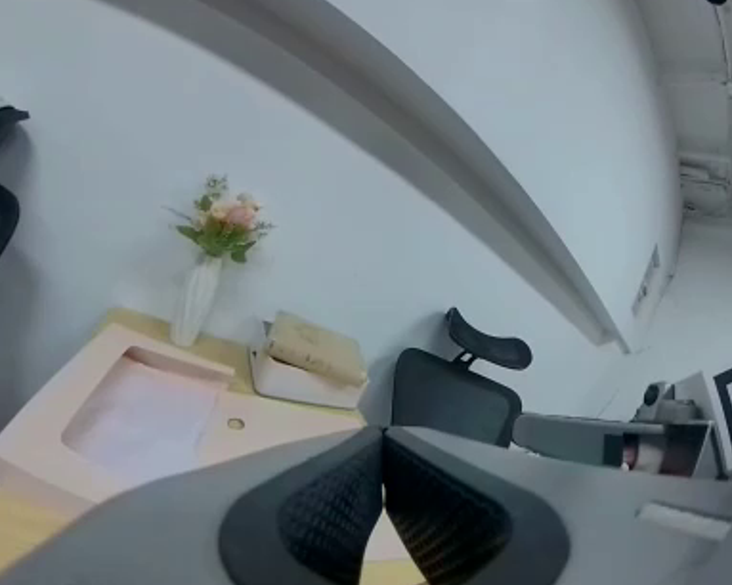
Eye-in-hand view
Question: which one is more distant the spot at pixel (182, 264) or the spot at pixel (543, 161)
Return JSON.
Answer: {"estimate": "spot at pixel (543, 161)"}

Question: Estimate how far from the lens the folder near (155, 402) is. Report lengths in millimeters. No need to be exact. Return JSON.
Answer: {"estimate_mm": 399}

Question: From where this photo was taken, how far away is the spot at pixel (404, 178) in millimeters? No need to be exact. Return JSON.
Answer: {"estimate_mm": 786}

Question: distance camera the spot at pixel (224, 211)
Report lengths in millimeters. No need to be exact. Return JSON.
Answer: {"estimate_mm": 502}

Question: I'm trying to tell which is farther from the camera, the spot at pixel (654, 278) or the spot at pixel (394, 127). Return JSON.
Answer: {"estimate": "spot at pixel (654, 278)"}

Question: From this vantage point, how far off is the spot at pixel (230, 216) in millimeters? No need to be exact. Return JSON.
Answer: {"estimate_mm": 506}

